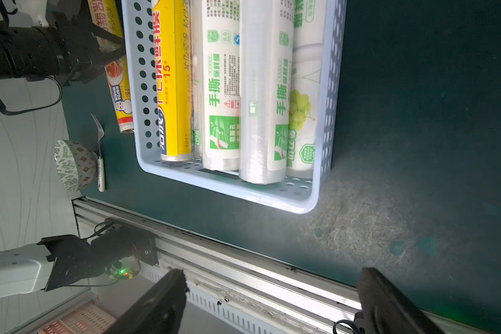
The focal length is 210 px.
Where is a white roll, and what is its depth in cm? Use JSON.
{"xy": [267, 13], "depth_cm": 16.3}
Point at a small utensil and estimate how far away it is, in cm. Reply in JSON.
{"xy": [99, 127], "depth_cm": 48.1}
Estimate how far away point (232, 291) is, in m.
0.355
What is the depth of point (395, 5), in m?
0.191
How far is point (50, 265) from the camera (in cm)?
33.7
